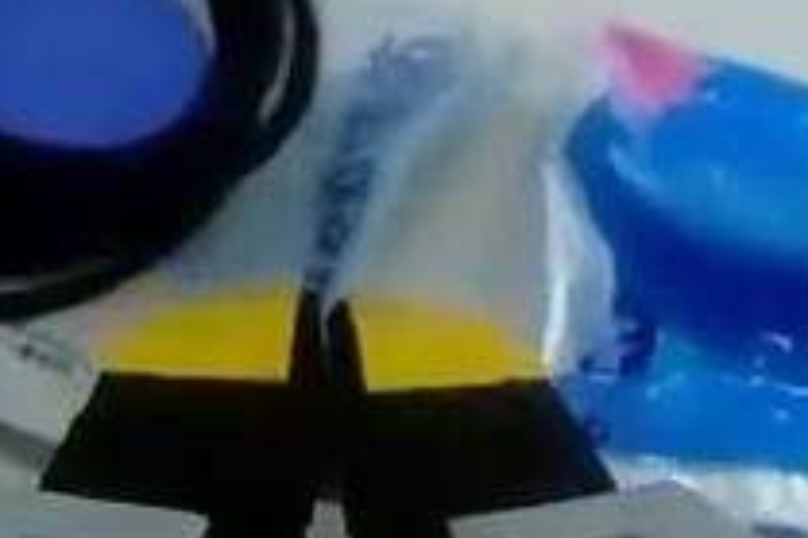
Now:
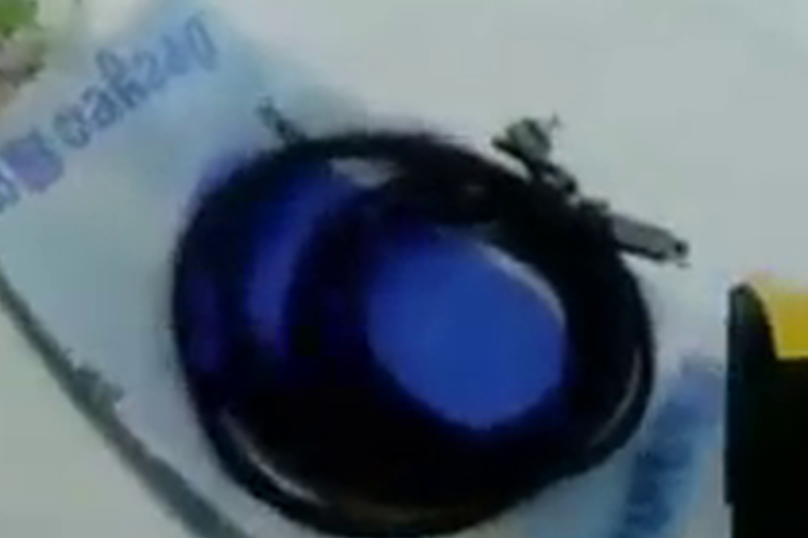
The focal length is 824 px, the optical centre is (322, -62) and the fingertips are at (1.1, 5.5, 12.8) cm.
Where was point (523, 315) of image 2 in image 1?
[154, 17]
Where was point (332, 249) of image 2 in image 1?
out of view
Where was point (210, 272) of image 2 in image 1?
out of view
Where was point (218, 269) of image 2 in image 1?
out of view
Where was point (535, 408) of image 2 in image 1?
[170, 129]
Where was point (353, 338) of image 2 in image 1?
out of view
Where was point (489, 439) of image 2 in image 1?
[106, 170]
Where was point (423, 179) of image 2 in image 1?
out of view
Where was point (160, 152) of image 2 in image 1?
out of view
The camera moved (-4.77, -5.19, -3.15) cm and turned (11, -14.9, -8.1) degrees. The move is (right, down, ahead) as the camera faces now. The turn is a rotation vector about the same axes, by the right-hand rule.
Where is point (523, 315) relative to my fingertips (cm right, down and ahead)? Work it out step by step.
In image 1: (154, 17)
Lens distortion: too large to triangulate
Depth: about 18.5 cm
Right of the camera: about 5.0 cm
Down from the camera: about 9.4 cm
Offset = (right, down, depth) - fingertips = (5.0, 9.4, 18.5) - (1.1, 5.5, 12.8) = (3.9, 3.9, 5.7) cm
If I closed now, would that point be between the fingertips? no
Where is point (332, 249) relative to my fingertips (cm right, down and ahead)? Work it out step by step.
In image 1: out of view, so can't triangulate
Depth: about 19.1 cm
Right of the camera: about 0.2 cm
Down from the camera: about 7.6 cm
Offset = (right, down, depth) - fingertips = (0.2, 7.6, 19.1) - (1.1, 5.5, 12.8) = (-0.9, 2.1, 6.3) cm
If I closed now, would that point be between the fingertips? no
